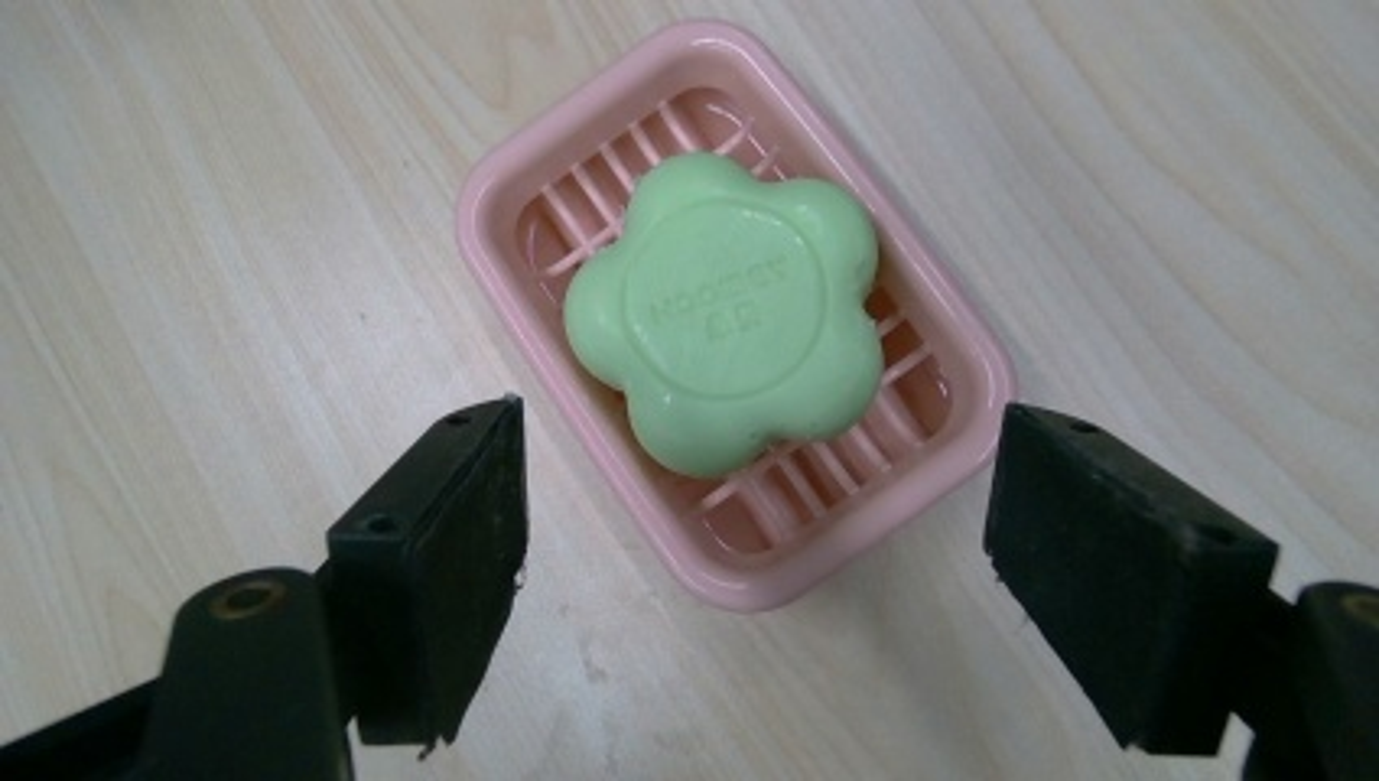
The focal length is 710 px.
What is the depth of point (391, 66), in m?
0.206
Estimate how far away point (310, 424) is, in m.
0.197
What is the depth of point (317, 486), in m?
0.195
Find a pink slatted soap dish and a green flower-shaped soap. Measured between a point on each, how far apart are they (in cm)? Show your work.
Pink slatted soap dish: at (951, 349), depth ≈ 15.4 cm
Green flower-shaped soap: at (723, 310), depth ≈ 13.4 cm
Offset in the image plane ≈ 5.1 cm
Depth offset = 15.4 - 13.4 = 2.0 cm
Total distance = √(offset in the image plane² + depth offset²) = √(5.1² + 2.0²) = 5.5 cm
